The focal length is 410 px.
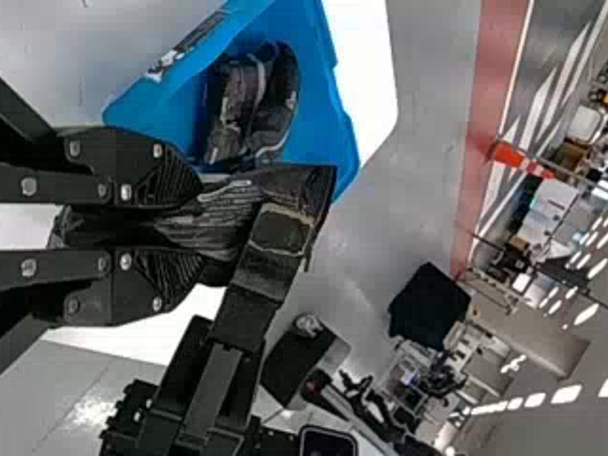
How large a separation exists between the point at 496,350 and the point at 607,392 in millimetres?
2475

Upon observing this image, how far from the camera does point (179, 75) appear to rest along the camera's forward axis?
0.323 meters

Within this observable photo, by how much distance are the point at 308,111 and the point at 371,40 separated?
16.5cm

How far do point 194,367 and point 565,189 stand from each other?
7592 millimetres

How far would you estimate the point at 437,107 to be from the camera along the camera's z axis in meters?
2.898

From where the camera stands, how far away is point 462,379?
685.8 cm

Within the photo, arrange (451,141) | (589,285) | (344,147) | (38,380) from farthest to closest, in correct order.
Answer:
(589,285)
(451,141)
(38,380)
(344,147)

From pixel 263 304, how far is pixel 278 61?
29.9 centimetres

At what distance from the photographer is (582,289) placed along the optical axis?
5.896 meters

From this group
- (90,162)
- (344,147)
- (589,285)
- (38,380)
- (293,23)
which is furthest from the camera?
(589,285)

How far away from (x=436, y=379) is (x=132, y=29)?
733.8 centimetres

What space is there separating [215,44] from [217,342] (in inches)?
9.24

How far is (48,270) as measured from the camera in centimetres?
11.4

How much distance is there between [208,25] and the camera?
1.191 feet

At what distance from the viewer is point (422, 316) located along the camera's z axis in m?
4.600

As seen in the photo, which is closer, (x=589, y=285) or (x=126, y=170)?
(x=126, y=170)

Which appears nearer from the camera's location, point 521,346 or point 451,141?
point 451,141

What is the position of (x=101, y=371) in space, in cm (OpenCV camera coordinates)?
(-80.9, 57.9, 171.5)

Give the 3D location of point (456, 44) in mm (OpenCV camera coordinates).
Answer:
(1012, -1215, 2630)

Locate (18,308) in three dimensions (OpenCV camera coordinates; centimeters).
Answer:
(-8.2, 2.3, 12.4)

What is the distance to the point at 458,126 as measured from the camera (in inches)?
133.50

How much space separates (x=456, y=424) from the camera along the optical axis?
6707 millimetres

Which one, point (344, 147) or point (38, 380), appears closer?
point (344, 147)
